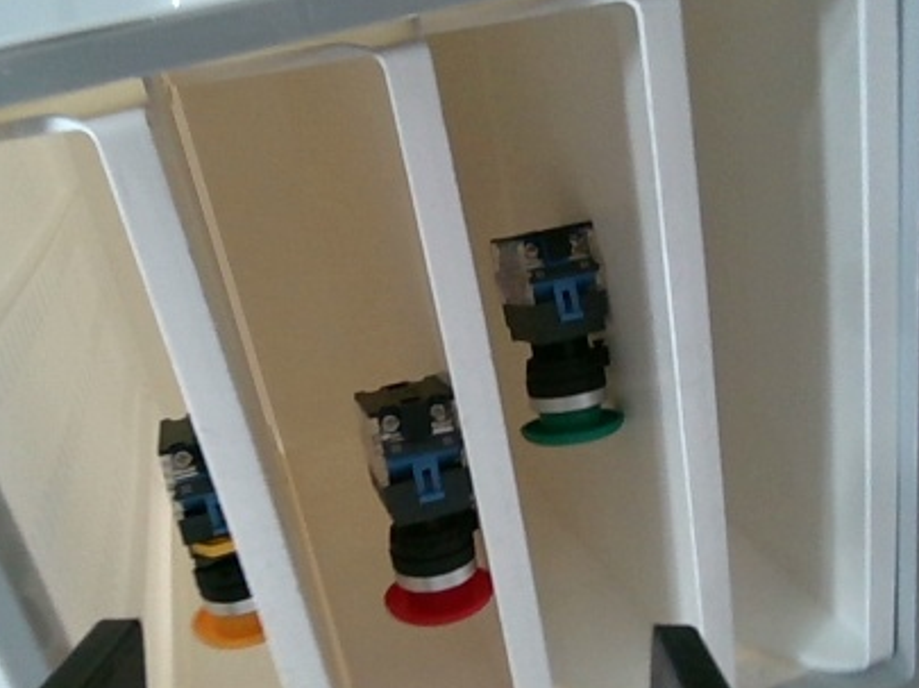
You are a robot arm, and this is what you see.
If an outpainting tool extended the scene outward past the red-capped button at column 427, row 518, away from the green-capped button at column 566, row 359, which border would grow, right or left?
left

If a printer prints this photo starting from its top edge, which of the red-capped button at column 427, row 518 or the green-capped button at column 566, row 359 gets printed first?
the green-capped button

If you slide a card upward over the picture from the bottom, which of the red-capped button at column 427, row 518 or the green-capped button at column 566, row 359 disappears sooner?
the red-capped button

Which way would a fan aimed from the red-capped button at column 427, row 518 at the green-capped button at column 566, row 359 push the air, right or left as seen by the camera?
right

